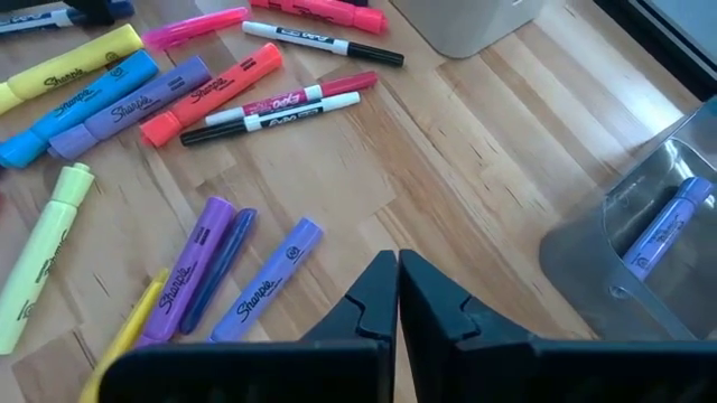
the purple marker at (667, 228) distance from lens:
25.7 cm.
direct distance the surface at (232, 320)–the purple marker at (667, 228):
30.4 cm.
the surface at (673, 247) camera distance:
27.2 cm.
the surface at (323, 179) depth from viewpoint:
26.9 cm.
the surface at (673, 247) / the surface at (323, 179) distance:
27.0 cm.
